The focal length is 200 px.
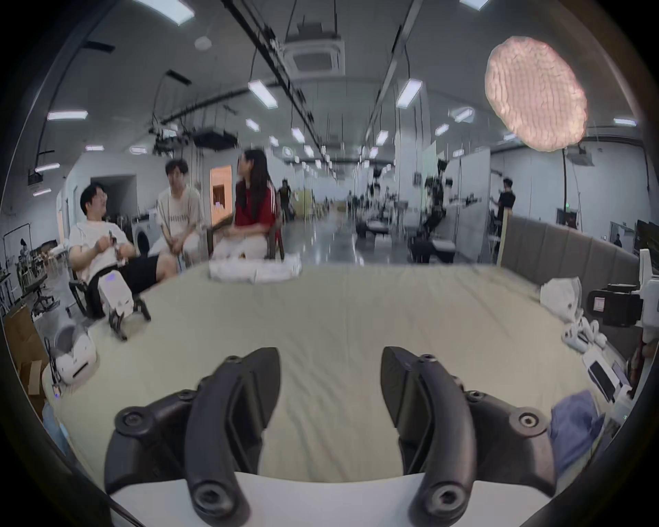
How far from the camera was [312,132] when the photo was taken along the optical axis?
633.3 cm

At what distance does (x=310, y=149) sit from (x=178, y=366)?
7766 mm

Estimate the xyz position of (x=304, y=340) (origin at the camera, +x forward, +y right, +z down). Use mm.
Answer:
(468, -65, 194)

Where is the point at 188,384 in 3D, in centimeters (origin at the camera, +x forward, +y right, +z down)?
(28.3, -29.6, 25.2)

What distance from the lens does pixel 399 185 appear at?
5315 mm

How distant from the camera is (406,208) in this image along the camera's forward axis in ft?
12.868

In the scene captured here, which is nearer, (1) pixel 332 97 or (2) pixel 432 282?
(2) pixel 432 282

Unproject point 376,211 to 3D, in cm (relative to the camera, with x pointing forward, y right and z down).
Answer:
(405.2, 99.5, -114.8)

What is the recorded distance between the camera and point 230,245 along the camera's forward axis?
1.171 metres

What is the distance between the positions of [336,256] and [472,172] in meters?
2.646

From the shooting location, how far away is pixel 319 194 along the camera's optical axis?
7.038 meters

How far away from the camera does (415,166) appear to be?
5032 mm

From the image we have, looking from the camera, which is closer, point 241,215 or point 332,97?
point 241,215

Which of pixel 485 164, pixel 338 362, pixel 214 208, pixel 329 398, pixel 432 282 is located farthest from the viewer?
pixel 214 208

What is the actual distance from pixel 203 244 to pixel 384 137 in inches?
271.18

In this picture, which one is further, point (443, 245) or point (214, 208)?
point (214, 208)

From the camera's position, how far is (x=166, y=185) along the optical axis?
4.508 metres

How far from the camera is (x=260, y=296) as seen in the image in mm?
687

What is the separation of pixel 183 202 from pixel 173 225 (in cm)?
22.2

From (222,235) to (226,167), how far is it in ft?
20.740

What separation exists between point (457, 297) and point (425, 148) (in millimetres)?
6013

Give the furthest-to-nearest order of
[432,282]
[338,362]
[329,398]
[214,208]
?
[214,208] > [432,282] > [338,362] > [329,398]

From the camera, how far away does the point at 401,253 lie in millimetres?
3130
